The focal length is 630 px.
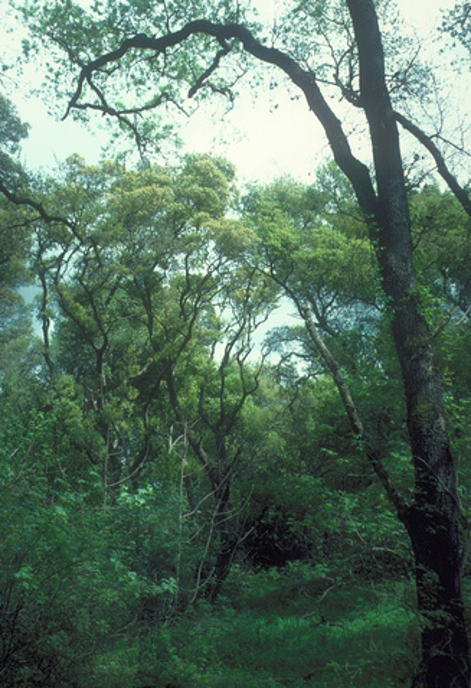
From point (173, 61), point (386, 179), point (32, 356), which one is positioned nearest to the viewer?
point (386, 179)

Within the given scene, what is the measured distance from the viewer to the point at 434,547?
642cm

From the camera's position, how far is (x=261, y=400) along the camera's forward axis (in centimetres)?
2996

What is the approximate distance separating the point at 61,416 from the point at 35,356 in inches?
353

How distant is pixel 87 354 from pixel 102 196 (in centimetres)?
643

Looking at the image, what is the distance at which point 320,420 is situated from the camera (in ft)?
71.2

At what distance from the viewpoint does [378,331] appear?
16550mm

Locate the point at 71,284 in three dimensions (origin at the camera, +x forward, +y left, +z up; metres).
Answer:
(24.10, 6.38, 2.30)

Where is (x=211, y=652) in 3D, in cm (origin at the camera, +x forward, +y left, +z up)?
(1113, 43, -531)

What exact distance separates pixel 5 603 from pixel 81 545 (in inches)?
60.7

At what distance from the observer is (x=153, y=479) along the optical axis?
17055 mm

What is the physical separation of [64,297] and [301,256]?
10373 millimetres

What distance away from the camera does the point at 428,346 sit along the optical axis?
22.6 ft

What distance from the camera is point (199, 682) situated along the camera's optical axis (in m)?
9.29

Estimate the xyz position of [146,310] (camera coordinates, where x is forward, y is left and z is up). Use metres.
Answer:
(21.32, 3.05, 1.14)

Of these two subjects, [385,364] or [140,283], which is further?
[140,283]

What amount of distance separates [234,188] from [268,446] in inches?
355

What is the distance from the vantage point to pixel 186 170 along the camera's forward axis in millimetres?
20485

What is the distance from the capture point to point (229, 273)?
20641 millimetres

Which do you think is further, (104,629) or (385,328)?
(385,328)

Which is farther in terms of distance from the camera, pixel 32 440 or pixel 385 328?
pixel 385 328

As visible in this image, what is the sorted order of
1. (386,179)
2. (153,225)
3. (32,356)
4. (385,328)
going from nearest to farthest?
(386,179) → (385,328) → (153,225) → (32,356)

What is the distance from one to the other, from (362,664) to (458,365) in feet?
30.6
